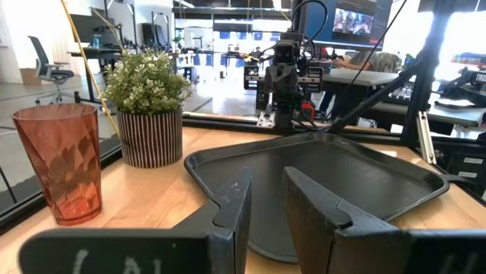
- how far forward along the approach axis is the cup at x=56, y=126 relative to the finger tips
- Estimated 18.4 centimeters.
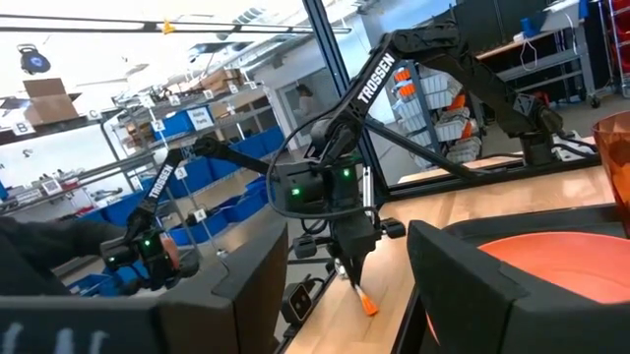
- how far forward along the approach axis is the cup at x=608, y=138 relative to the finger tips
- Estimated 24.5 centimeters.
